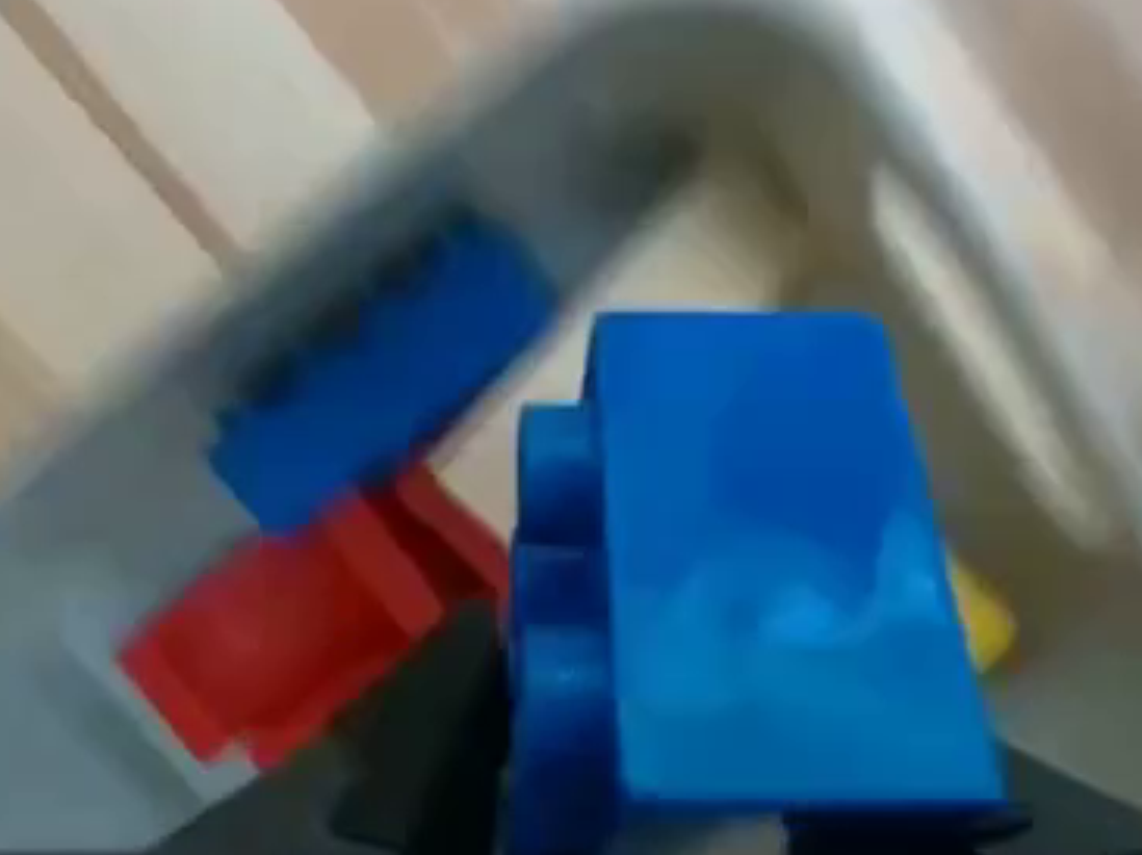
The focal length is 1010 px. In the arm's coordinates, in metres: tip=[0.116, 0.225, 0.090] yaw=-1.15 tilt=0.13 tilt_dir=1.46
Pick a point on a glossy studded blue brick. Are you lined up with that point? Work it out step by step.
Glossy studded blue brick: at (744, 572)
Going straight down, the gripper lands at: (626, 639)
Offset right in the picture ~ 0.008 m
Offset up in the picture ~ 0.025 m
Picture right, in the arm's axes = (cos(yaw), sin(yaw)) = (cos(-1.15), sin(-1.15)) = (0.408, -0.913)
Picture up, in the arm's axes = (-sin(yaw), cos(yaw)) = (0.913, 0.408)
Move = offset right * picture right + offset up * picture up = 0.008 * (0.408, -0.913) + 0.025 * (0.913, 0.408) = (0.026, 0.003) m
Target = tip + move = (0.116, 0.225) + (0.026, 0.003) = (0.142, 0.228) m
Distance to move = sqrt(0.026**2 + 0.003**2) = 0.026 m
Lined up (within 0.02 m)? 0.026 >= 0.02, so no
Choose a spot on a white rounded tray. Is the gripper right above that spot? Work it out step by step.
White rounded tray: at (1071, 494)
Going straight down, the gripper lands at: (626, 639)
Offset right in the picture ~ 0.087 m
Offset up in the picture ~ -0.014 m (measured in the arm's xy plane; from this camera angle, the point appears above the landing spot)
Picture right, in the arm's axes = (cos(yaw), sin(yaw)) = (cos(-1.15), sin(-1.15)) = (0.408, -0.913)
Picture up, in the arm's axes = (-sin(yaw), cos(yaw)) = (0.913, 0.408)
Move = offset right * picture right + offset up * picture up = 0.087 * (0.408, -0.913) + (-0.014) * (0.913, 0.408) = (0.023, -0.085) m
Target = tip + move = (0.116, 0.225) + (0.023, -0.085) = (0.139, 0.140) m
Distance to move = sqrt(0.023**2 + (-0.085)**2) = 0.088 m
Lined up (within 0.02 m)? 0.088 >= 0.02, so no
